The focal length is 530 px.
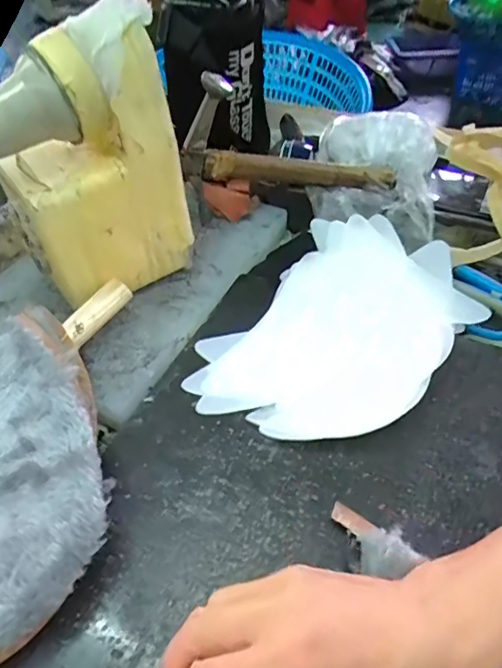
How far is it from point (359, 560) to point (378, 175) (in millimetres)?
386

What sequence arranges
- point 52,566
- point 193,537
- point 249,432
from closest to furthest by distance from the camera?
point 52,566 < point 193,537 < point 249,432

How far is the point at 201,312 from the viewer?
46.1 centimetres

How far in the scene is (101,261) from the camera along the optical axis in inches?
16.89

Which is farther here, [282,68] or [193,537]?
[282,68]

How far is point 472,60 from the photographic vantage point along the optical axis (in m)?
2.12

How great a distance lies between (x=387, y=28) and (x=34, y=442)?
2602 millimetres

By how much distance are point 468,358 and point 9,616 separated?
350 millimetres

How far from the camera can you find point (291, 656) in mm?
205

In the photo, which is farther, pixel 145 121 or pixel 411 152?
pixel 411 152

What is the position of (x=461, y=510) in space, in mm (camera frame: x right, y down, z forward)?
(133, 112, 332)

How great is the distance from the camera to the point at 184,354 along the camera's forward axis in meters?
0.43

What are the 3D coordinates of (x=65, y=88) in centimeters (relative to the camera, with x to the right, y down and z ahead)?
(-12.4, -16.5, 35.2)

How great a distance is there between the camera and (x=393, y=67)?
2.28 metres

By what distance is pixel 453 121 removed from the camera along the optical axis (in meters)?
2.21

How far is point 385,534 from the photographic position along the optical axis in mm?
302

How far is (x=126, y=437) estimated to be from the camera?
1.220 ft

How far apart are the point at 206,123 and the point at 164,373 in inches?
9.21

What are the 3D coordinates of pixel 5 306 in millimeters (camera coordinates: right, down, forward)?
(-217, -24, 464)

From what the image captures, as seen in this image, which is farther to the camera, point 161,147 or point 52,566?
point 161,147

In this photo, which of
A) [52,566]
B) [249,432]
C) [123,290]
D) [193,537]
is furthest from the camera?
[123,290]

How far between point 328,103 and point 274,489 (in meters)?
1.03

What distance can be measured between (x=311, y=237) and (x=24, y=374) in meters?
0.29
